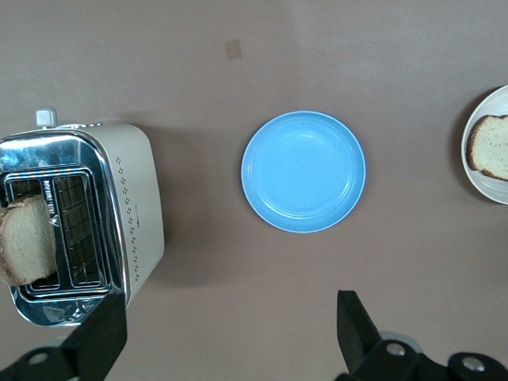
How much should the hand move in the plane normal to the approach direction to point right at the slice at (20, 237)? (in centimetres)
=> left 26.0, down 4.4
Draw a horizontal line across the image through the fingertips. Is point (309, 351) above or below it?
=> below
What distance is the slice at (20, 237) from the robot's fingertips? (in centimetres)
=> 35.5
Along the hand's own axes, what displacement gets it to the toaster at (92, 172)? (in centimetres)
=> left 18.2, up 2.9, forward 25.6
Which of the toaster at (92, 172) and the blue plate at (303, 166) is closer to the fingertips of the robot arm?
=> toaster
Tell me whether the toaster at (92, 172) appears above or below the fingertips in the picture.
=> above
